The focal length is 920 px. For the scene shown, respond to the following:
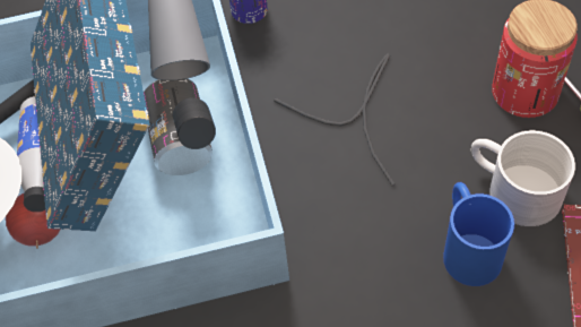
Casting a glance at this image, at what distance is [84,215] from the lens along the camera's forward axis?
1.012 m

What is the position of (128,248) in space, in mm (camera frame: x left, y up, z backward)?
(199, -104, -1130)

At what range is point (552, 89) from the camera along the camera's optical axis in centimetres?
115.3

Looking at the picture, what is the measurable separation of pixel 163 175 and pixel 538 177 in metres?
0.470

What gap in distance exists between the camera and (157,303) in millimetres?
1067

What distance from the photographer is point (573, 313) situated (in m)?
1.059

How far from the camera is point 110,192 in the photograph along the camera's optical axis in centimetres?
99.1

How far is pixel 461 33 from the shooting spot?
4.210 ft

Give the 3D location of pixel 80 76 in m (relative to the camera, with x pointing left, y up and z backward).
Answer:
(0.219, 0.091, -0.958)

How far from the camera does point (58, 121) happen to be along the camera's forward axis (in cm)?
102.1

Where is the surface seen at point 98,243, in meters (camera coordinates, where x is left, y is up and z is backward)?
(0.236, -0.099, -1.136)

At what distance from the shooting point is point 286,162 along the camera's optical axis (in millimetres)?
1187

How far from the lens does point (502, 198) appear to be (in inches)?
43.40
